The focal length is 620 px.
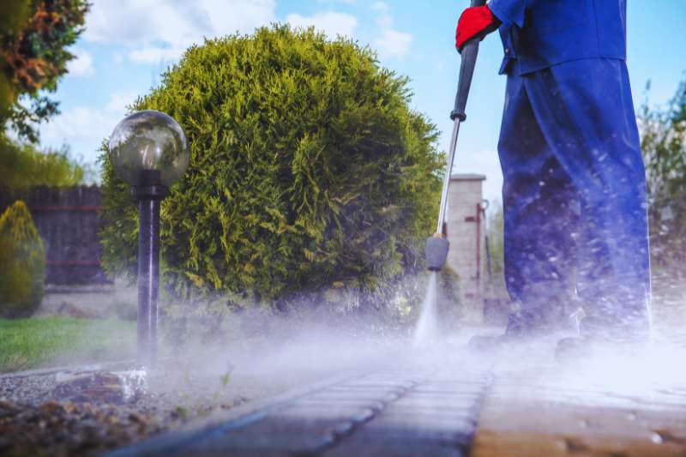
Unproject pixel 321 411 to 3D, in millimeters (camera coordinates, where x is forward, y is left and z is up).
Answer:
(1450, 49, -432)

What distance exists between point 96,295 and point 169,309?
6.57 m

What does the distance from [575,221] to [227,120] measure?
6.58ft

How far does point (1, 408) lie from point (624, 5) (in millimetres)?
3045

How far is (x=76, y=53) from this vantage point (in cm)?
842

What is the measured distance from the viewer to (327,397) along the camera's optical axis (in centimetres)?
168

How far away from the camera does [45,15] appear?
25.9 ft

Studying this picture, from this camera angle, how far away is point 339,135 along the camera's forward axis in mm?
3631

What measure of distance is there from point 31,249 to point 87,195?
110 inches

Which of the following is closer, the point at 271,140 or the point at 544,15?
the point at 544,15

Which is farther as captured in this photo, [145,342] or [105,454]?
[145,342]

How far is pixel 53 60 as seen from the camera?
8.14 meters

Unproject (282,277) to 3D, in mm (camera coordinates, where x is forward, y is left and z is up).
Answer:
(3582, 351, -284)

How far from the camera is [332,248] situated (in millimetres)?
3584

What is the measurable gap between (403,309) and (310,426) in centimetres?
296

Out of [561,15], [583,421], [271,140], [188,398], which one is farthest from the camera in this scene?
[271,140]

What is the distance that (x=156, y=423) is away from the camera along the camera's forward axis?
151 centimetres

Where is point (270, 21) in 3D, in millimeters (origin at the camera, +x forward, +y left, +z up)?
(4121, 484, 1381)

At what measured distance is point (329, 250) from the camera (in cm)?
360

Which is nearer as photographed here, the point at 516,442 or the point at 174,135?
the point at 516,442

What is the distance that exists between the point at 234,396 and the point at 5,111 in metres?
4.41

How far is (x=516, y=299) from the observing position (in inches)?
124

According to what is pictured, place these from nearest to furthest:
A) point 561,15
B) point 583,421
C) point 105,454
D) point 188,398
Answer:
point 105,454
point 583,421
point 188,398
point 561,15
